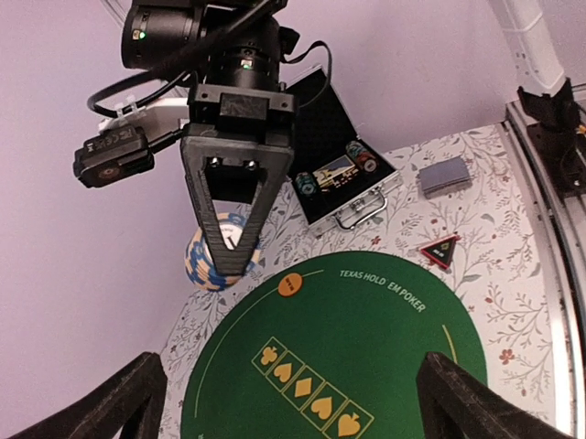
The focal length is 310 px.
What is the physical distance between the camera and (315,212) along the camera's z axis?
620mm

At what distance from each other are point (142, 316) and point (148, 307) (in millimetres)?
26

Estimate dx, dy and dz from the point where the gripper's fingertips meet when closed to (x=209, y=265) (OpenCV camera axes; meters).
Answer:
(-0.053, -0.020, 0.102)

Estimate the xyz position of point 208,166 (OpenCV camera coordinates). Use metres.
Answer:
(-0.051, -0.031, 0.190)

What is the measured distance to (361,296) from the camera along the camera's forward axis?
44.7cm

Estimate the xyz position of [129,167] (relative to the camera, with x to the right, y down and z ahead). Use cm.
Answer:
(-11.2, -3.4, 19.6)

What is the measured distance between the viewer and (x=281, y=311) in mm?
513

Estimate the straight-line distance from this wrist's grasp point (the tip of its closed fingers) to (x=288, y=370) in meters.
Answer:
0.369

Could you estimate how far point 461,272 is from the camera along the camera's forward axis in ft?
1.245

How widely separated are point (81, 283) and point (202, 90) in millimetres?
528

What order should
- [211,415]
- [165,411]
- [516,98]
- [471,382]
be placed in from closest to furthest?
[471,382], [211,415], [165,411], [516,98]

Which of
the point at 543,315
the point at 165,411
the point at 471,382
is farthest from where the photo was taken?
the point at 165,411

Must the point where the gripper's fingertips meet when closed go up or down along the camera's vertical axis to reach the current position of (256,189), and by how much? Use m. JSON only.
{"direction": "up", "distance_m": 0.069}

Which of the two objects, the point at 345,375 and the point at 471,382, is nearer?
the point at 471,382

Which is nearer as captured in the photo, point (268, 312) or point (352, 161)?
point (268, 312)

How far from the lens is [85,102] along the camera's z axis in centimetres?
56.1

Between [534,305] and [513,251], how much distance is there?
0.087 meters

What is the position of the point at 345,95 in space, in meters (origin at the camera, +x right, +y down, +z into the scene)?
(0.126, -0.274, 0.667)

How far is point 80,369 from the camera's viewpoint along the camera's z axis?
0.452 metres

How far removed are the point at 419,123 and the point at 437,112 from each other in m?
0.050

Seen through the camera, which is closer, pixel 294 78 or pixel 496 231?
pixel 496 231

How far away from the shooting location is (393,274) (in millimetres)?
442

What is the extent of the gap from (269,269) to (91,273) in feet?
1.194

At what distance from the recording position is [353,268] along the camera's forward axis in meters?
0.496

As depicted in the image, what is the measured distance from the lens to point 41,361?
39.6cm

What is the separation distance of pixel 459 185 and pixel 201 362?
1.820 ft

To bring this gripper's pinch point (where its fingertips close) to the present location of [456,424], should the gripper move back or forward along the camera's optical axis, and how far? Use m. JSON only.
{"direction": "back", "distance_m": 0.026}
